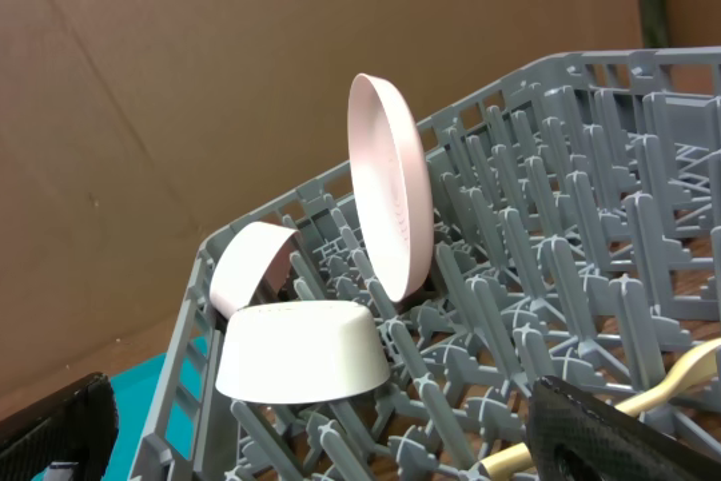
Distance from the jaw tips to the grey dish rack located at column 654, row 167 along the approach axis?
[a] 1.0 inches [b] 9.8 inches [c] 4.5 inches [d] 2.1 inches
b
For alignment with the grey dish rack, is a rightward move of the end effector required?
[a] Yes [b] No
a
